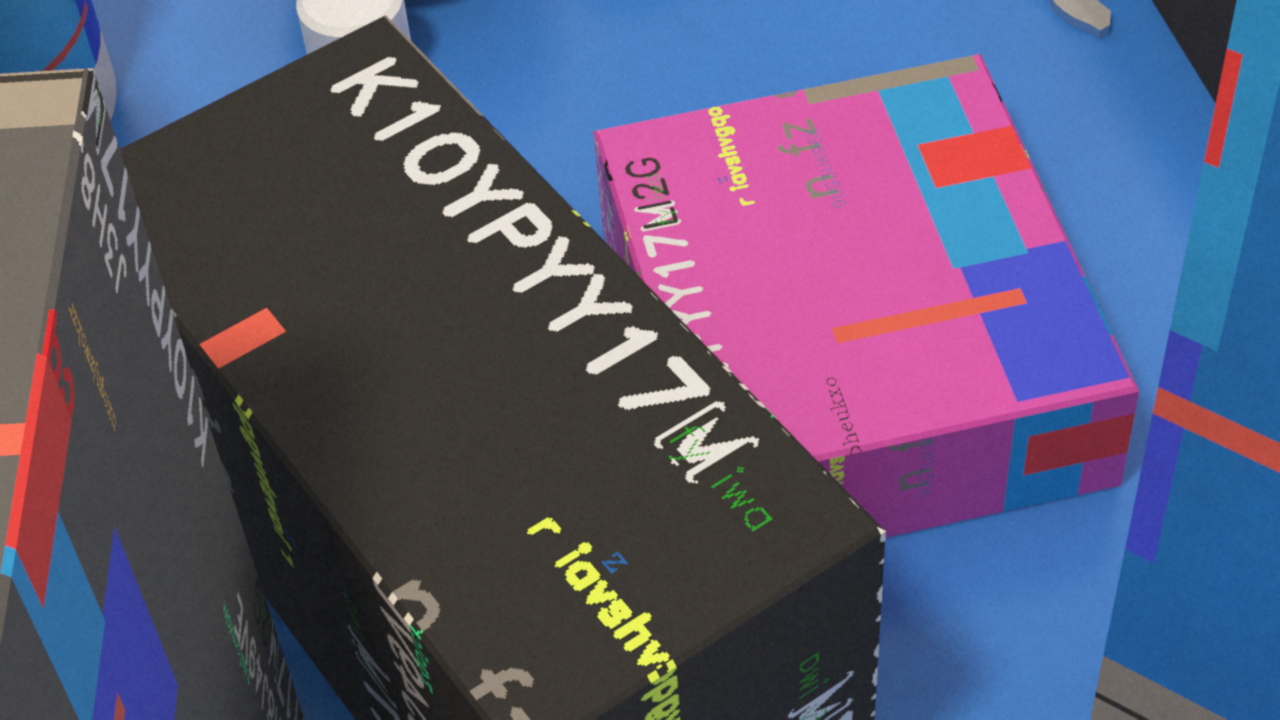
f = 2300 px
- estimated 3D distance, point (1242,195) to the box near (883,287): 17 cm
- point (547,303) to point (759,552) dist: 6 cm
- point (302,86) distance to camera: 38 cm
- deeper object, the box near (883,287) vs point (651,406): the box near (883,287)
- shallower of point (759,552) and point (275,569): point (759,552)
